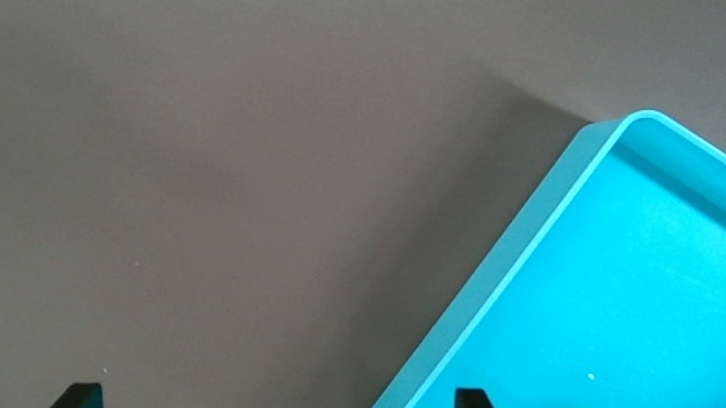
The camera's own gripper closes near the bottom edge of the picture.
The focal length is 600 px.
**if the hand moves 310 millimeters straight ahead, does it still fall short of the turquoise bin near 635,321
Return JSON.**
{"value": false}

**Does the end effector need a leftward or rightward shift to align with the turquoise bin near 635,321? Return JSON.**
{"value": "right"}

